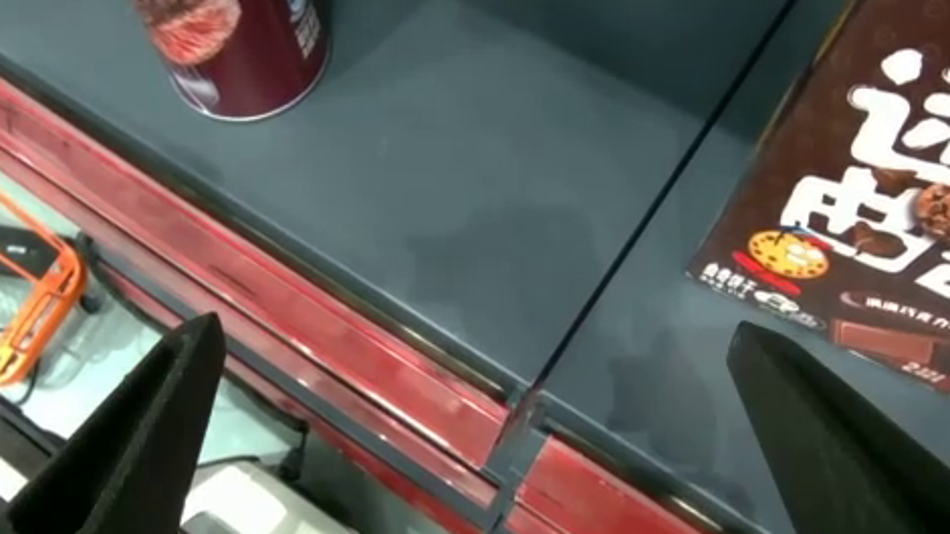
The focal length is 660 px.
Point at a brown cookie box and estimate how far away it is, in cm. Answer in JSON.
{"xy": [914, 178], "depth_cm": 16.2}
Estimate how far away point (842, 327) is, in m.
0.219
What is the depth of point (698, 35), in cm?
25.8
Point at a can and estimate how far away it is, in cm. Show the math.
Location: (243, 45)
Edges: (164, 58), (327, 58)
Size in the image = 327 − 164 = 163 px
Real size ≈ 6.1 cm
Depth = focal length × real size / size in the image = 660 × 6.1 / 163 = 24.7 cm
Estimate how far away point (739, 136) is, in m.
0.247
